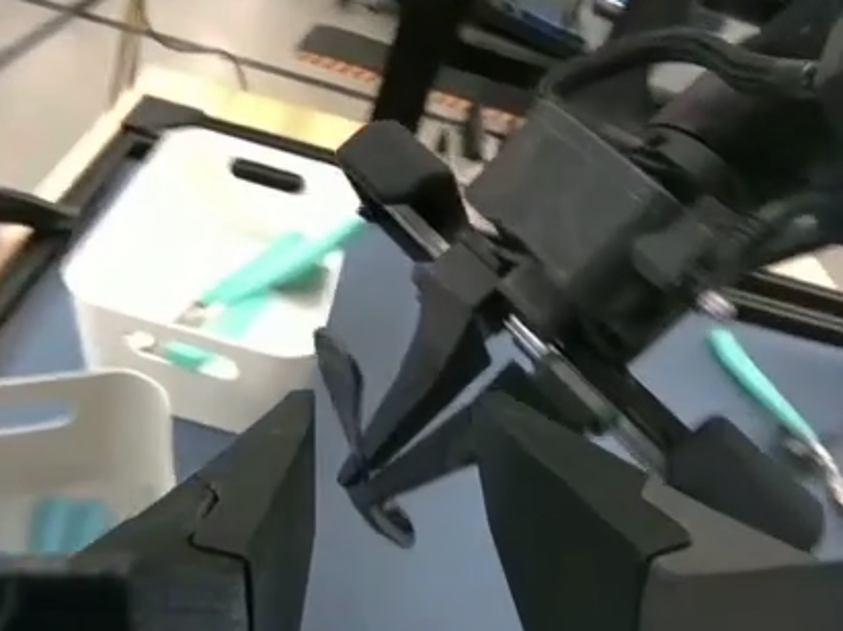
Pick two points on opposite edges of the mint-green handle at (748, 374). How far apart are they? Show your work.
Physical size ≈ 10.7 cm
Edge pixels: (711, 330), (805, 441)
Size in the image = √((805 - 711)² + (441 - 330)²) = 145 px
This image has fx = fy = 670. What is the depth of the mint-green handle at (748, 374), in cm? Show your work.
Distance = focal length · physical size / size in the image = 670 · 10.7 / 145 = 49.4 cm
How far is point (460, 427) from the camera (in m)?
0.21
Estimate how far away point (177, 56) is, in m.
2.51
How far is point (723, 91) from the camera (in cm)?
19.1
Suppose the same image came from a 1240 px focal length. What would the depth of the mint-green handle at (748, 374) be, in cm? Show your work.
Distance = focal length · physical size / size in the image = 1240 · 10.7 / 145 = 91.5 cm
